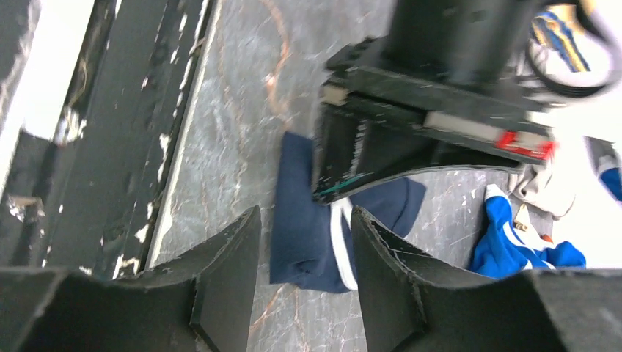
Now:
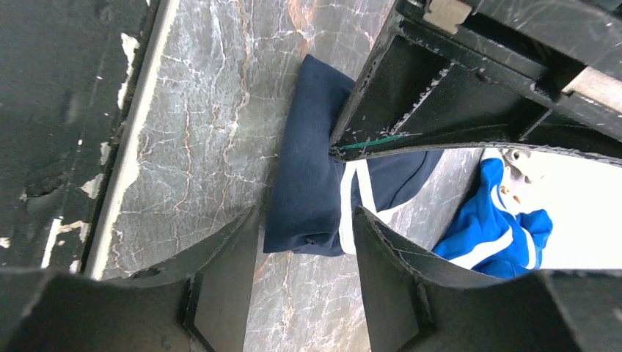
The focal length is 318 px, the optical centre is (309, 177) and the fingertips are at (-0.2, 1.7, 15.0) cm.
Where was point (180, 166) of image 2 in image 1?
[200, 217]
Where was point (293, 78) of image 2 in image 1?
[279, 149]
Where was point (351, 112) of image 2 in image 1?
[318, 164]
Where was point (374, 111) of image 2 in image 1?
[334, 162]
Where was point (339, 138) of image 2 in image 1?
[317, 186]
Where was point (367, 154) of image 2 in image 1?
[339, 195]
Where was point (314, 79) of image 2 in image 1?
[292, 147]
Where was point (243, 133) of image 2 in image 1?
[245, 191]
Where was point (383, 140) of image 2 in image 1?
[348, 182]
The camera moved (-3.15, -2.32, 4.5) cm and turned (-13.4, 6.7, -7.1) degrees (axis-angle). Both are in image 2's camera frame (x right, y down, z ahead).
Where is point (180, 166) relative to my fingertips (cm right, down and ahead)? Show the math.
Same point in image 1: (200, 217)
Lens distortion: small
Corrected for the turn = (200, 217) rotated by (13.4, -6.7, 7.1) degrees = (156, 126)
Disparity in y = 126 − 166 = -40 px
Pixels from centre = 126 − 177 = -51 px
Depth = (focal length × move down − pixels from centre × move ahead) / disparity = (318 × (-2.32) − (-51) × 4.5) / (-40) = (-737.76 − (-229.5)) / (-40) = -508.26 / (-40) = 12.7 cm
Right of the camera = (x − centre x) × depth / focal length = (180 − 309) × 12.7 / 318 = -5.2 cm
Down from the camera = (y − centre y) × depth / focal length = (166 − 177) × 12.7 / 318 = -0.4 cm
Offset = (right, down, depth) − fingertips = (-5.2, -0.4, 12.7) − (-0.2, 1.7, 15.0) = (-5.0, -2.1, -2.3) cm
Is that point where the fingertips would close? no
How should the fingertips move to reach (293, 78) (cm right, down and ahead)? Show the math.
Same point in image 1: (279, 149)
Lens distortion: small
Corrected for the turn = (279, 149) rotated by (13.4, -6.7, 7.1) degrees = (247, 64)
Disparity in x = 247 − 293 = -46 px
Pixels from centre = 247 − 309 = -62 px
Depth = (focal length × move right − pixels from centre × move ahead) / disparity = (318 × (-3.15) − (-62) × 4.5) / (-46) = (-1001.7 − (-279)) / (-46) = -722.7 / (-46) = 15.7 cm
Right of the camera = (x − centre x) × depth / focal length = (293 − 309) × 15.7 / 318 = -0.8 cm
Down from the camera = (y − centre y) × depth / focal length = (78 − 177) × 15.7 / 318 = -4.9 cm
Offset = (right, down, depth) − fingertips = (-0.8, -4.9, 15.7) − (-0.2, 1.7, 15.0) = (-0.6, -6.6, 0.7) cm
Is that point where the fingertips would close? no
